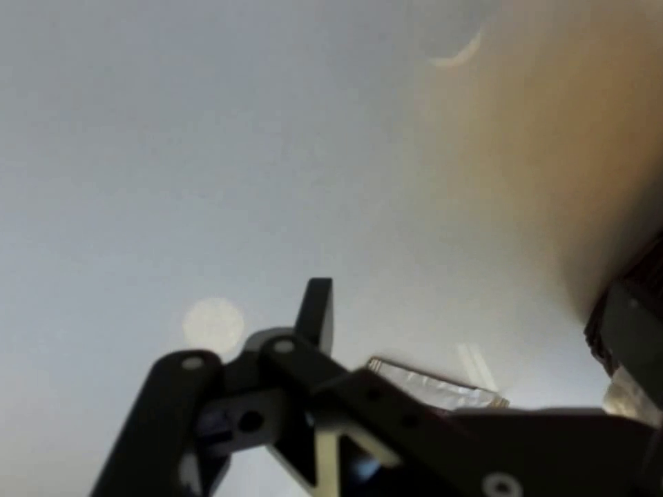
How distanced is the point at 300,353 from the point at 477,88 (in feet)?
0.42

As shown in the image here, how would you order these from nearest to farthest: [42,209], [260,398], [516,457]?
[516,457] → [260,398] → [42,209]

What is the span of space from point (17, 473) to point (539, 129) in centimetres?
29.7

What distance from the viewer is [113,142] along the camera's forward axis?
0.650 ft

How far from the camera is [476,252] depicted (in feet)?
0.71

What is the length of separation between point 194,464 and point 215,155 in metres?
0.14

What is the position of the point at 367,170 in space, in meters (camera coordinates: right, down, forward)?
(0.014, -0.031, 0.201)

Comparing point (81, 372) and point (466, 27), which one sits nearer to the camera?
point (466, 27)

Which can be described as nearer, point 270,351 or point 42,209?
point 270,351

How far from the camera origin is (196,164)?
201mm

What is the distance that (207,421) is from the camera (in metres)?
0.10

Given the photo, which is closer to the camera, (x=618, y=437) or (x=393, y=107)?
(x=618, y=437)

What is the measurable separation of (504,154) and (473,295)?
65 millimetres

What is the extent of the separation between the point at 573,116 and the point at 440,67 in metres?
0.06

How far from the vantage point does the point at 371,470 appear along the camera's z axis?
85 millimetres

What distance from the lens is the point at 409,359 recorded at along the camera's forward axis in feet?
0.79

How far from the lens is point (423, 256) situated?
8.51 inches

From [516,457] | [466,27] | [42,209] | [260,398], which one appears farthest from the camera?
[42,209]

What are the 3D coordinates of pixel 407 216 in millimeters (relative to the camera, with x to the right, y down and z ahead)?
(32, -13, 209)

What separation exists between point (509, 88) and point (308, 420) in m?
0.15

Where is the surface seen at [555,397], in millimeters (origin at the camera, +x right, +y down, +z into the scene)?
(114, 76, 250)

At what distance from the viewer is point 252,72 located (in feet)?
0.61

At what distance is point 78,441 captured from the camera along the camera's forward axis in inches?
10.19
